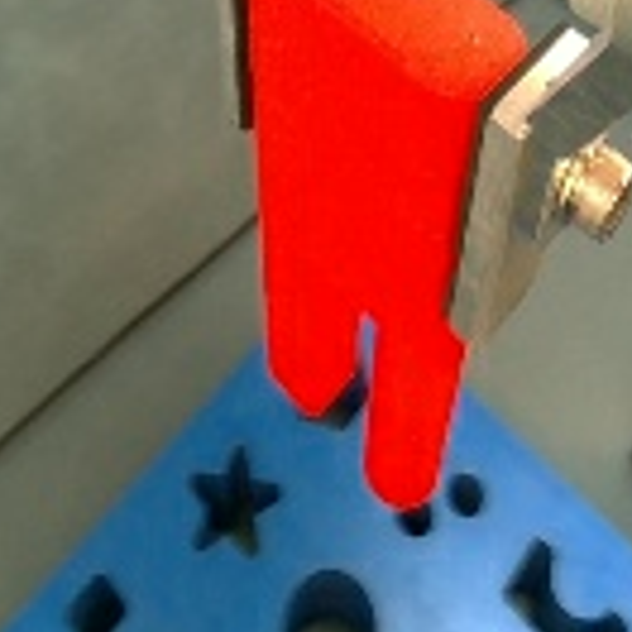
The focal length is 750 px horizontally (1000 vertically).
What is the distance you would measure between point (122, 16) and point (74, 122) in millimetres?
56

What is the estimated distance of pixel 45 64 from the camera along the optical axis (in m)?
0.43

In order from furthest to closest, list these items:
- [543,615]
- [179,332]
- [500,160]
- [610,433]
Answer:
[179,332] > [610,433] > [543,615] > [500,160]

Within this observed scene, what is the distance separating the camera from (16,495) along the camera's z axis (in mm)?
419

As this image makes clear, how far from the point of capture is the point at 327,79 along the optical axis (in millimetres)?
136

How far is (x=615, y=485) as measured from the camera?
42.4 centimetres

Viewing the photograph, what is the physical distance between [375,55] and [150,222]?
36.3cm

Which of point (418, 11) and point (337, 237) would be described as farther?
point (337, 237)

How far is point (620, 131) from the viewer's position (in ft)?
1.83

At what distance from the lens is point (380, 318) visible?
0.16 metres

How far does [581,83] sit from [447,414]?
8.0 cm

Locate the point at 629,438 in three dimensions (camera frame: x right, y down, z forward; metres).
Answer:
(0.185, 0.054, 0.438)

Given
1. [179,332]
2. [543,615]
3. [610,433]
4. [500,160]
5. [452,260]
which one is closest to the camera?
[500,160]

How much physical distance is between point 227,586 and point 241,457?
1.98 inches

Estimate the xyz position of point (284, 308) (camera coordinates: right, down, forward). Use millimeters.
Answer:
(-8, -1, 188)

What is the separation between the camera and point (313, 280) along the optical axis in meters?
0.17

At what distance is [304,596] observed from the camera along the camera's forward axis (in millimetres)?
357

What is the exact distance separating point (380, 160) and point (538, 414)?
0.34m

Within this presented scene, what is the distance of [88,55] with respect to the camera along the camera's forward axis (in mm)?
443

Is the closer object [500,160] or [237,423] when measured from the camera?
[500,160]

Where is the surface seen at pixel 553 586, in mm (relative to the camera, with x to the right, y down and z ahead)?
(111, 95, 347)

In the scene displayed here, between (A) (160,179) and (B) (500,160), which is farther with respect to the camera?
(A) (160,179)

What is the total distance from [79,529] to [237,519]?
10.3 centimetres
